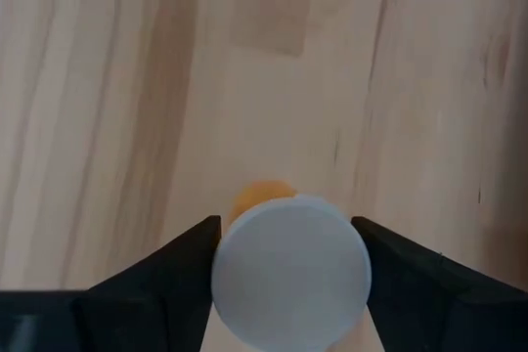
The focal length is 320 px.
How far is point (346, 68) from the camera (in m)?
0.203
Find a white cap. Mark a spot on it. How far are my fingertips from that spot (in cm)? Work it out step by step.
Where the fingertips would meet: pixel (291, 234), depth ≈ 11.0 cm
White cap: pixel (291, 267), depth ≈ 8.8 cm
Ahead = object depth − fingertip depth = 8.8 − 11.0 = -2.2 cm
Right of the fingertips ≈ -0.2 cm
Down from the fingertips ≈ 0.5 cm
Distance = √(ahead² + right² + down²) = √((-2.2)² + (-0.2)² + 0.5²) = 2.3 cm
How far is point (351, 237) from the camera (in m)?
0.088
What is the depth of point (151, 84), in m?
0.193
